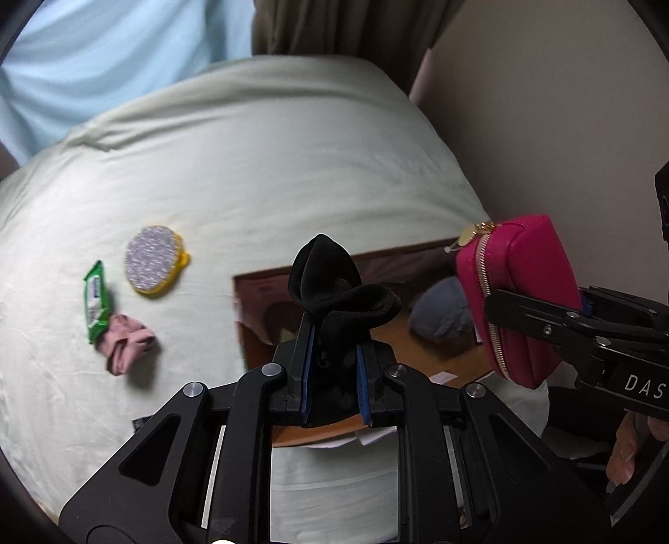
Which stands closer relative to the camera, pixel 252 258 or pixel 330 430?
pixel 330 430

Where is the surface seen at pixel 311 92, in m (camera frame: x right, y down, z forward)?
(-0.043, -0.369, 0.472)

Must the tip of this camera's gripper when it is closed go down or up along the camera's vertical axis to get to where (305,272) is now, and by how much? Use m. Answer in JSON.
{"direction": "up", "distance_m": 0.030}

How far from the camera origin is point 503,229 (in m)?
0.107

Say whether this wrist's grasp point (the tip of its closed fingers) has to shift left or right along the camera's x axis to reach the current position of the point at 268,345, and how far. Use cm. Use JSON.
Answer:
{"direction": "left", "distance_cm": 7.2}

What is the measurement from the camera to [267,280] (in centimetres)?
25.0

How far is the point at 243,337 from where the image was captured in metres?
0.217

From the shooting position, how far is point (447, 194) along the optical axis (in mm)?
433

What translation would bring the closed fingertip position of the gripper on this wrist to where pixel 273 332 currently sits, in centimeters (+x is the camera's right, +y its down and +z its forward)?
(-7.1, 5.3, 17.1)

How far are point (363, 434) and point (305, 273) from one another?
19.6cm

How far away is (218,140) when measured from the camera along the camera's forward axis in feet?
1.323

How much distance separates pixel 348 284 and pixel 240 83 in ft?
1.801

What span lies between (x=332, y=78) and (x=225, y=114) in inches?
10.32

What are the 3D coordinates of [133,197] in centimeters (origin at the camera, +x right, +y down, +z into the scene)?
(-34.6, -11.0, 33.7)

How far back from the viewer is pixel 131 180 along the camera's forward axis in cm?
34.7

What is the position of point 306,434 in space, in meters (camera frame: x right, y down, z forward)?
(-0.023, 0.158, 0.193)

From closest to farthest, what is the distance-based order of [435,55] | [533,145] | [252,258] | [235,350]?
[235,350] < [252,258] < [533,145] < [435,55]

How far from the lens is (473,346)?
32.1 cm

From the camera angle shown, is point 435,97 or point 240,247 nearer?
point 240,247

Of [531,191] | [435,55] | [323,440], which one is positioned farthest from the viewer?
[435,55]

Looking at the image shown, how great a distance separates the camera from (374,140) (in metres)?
0.457

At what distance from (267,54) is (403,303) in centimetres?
68.3

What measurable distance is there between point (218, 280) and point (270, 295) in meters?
0.092

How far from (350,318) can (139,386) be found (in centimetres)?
34.6

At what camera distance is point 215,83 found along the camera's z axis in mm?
417

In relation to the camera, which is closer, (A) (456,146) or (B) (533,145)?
(B) (533,145)

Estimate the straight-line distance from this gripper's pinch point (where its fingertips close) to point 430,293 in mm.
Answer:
199
